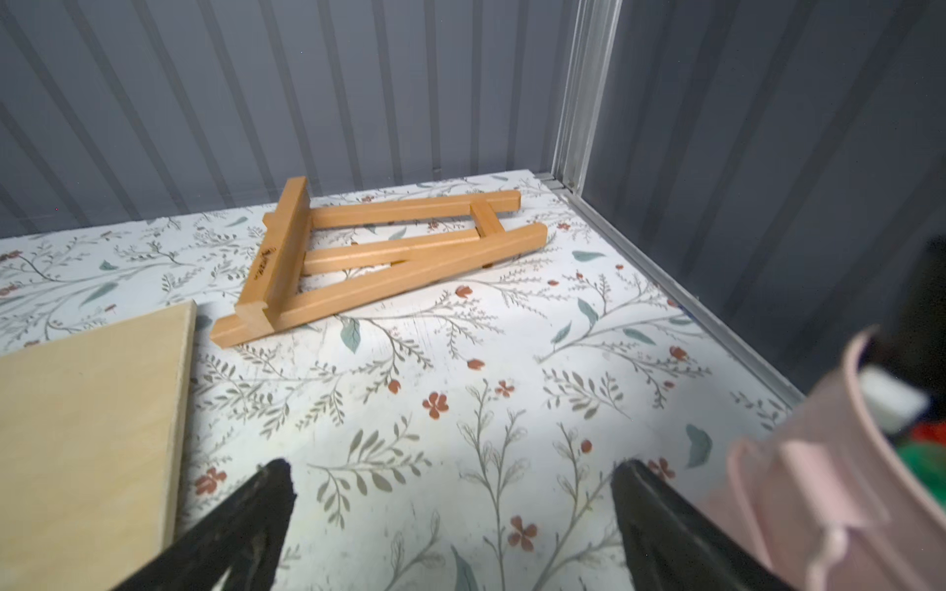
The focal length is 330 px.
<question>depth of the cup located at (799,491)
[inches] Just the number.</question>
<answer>3.4</answer>
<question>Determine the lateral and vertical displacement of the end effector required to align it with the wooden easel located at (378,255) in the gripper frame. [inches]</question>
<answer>left: 3.1, down: 1.0</answer>
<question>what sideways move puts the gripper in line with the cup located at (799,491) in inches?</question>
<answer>right: 3.5</answer>
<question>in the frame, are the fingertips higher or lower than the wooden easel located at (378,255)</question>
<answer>lower</answer>
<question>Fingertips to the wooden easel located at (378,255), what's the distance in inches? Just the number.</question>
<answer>9.7</answer>
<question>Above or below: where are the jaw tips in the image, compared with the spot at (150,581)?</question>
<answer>above</answer>
